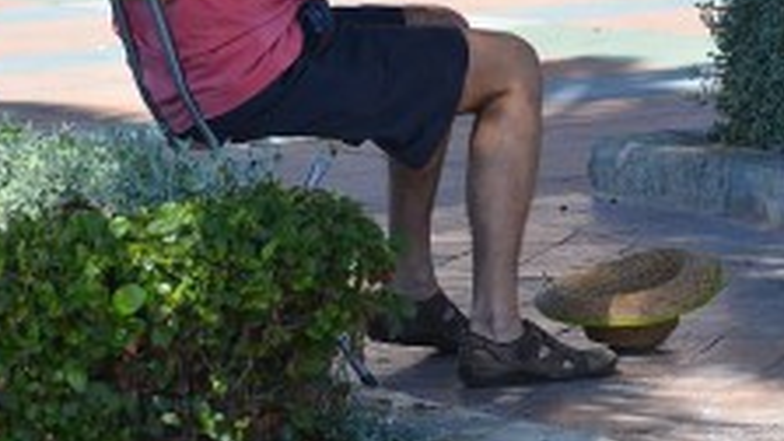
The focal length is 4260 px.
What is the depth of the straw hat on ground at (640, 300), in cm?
756.6
